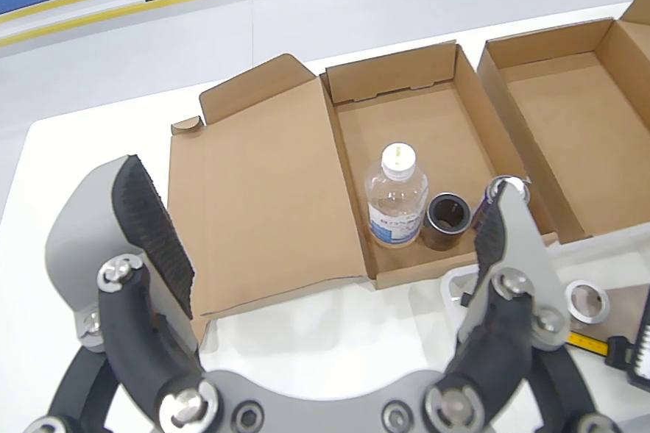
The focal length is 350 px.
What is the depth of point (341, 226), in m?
0.417
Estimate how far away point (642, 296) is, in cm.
39.9
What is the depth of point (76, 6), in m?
2.251
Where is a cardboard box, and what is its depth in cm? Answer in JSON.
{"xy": [266, 195], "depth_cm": 47.5}
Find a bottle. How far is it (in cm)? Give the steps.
Location: (397, 184)
Edges: (367, 199), (428, 191)
Size in pixels = sqrt((428 - 367)^2 + (199 - 191)^2) = 62 px
Actual size ≈ 6.2 cm
Depth = focal length * actual size / size in pixels = 350 * 6.2 / 62 = 35.0 cm
